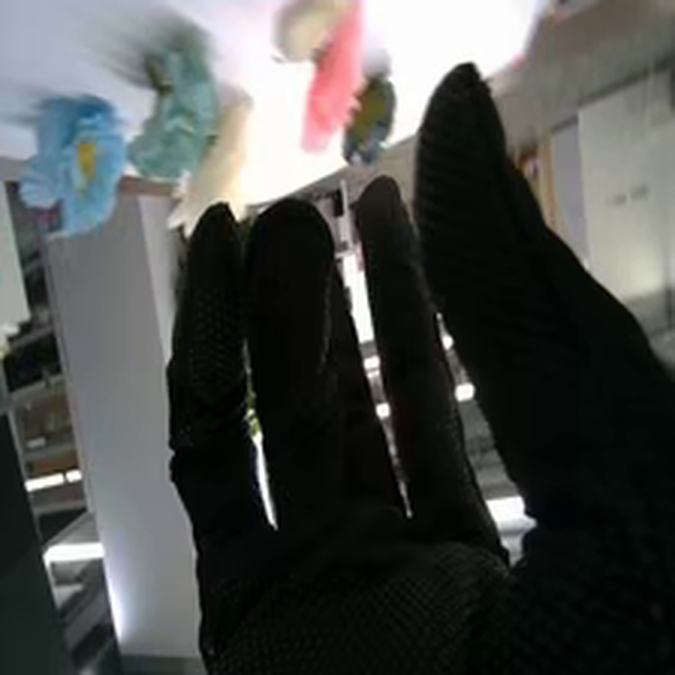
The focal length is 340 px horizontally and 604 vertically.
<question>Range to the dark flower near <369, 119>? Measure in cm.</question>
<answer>26.3cm.</answer>
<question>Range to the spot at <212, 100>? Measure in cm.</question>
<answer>17.5cm.</answer>
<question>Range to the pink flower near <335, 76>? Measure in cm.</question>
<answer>18.3cm.</answer>
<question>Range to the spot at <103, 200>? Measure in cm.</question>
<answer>20.9cm.</answer>
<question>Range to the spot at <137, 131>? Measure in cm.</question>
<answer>21.8cm.</answer>
